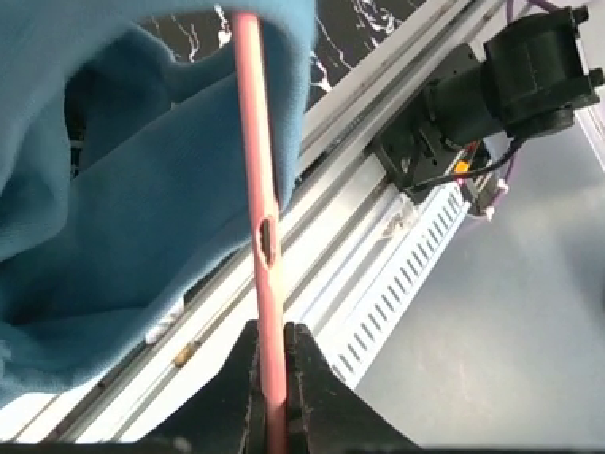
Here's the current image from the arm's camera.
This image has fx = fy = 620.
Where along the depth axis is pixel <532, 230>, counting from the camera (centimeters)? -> 65.6
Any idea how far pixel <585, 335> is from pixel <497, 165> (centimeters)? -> 24.0
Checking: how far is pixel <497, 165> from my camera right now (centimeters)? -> 58.9
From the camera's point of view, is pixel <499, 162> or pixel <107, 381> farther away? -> pixel <499, 162>
